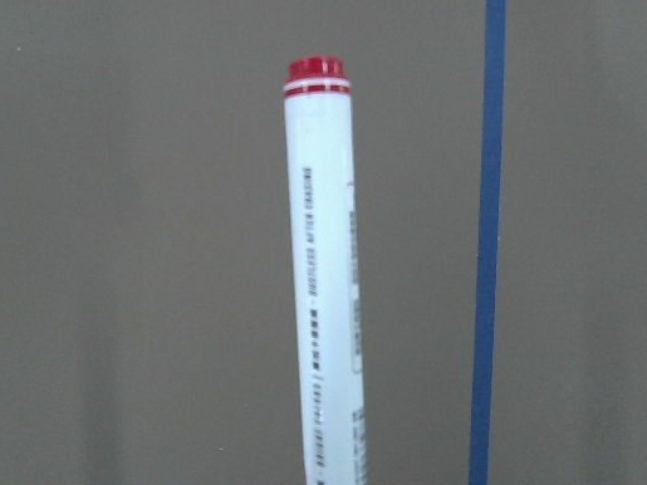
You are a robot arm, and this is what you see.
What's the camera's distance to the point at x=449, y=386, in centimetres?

Its depth is about 31.6 centimetres.

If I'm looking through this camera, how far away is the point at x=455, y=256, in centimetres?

The depth is 31.2 centimetres.

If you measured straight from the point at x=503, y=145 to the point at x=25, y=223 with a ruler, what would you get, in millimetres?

Roughly 256 millimetres in a straight line.

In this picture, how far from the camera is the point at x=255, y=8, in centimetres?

Around 30.2 centimetres.

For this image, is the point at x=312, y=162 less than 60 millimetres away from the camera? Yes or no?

no

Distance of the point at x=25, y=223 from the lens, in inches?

12.0 inches from the camera.

